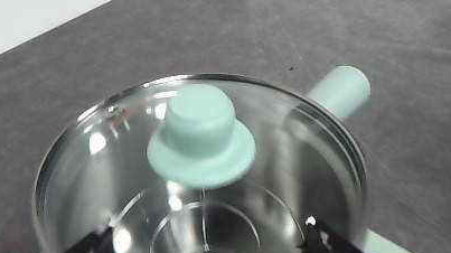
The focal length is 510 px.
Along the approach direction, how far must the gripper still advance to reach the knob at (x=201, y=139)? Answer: The forward distance from the fingertips along the gripper's pointing direction to the knob at (x=201, y=139) is 9.4cm.
